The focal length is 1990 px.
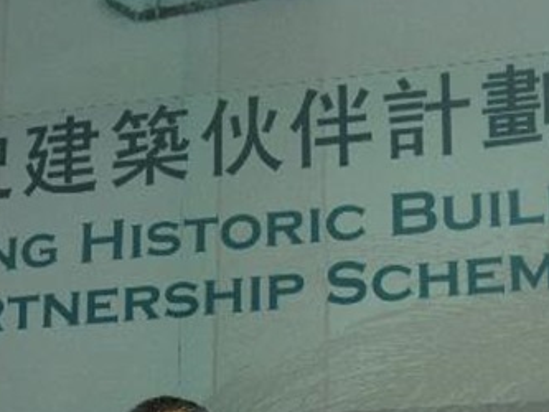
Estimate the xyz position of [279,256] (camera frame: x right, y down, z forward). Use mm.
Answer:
(11, 113, 4485)

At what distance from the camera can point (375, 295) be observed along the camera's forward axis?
438 centimetres

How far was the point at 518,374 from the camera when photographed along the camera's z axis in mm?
4212

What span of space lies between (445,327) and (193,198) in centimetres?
68

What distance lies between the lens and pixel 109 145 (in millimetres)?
4696

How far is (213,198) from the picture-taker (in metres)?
4.57

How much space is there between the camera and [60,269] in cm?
462

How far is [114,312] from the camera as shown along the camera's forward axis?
455 centimetres

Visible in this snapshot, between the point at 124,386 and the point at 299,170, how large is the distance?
63 cm

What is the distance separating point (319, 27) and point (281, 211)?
46 centimetres

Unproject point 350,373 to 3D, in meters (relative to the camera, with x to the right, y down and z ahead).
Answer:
(0.16, 0.36, 4.32)

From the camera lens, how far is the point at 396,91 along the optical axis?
14.9 ft

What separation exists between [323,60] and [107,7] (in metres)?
0.59

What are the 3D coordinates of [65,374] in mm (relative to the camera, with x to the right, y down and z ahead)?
(-480, 388, 4538)

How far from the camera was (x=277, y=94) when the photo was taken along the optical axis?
4.63 m

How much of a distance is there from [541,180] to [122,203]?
0.97m

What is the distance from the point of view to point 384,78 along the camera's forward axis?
4557 millimetres

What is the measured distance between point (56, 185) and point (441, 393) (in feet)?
3.55
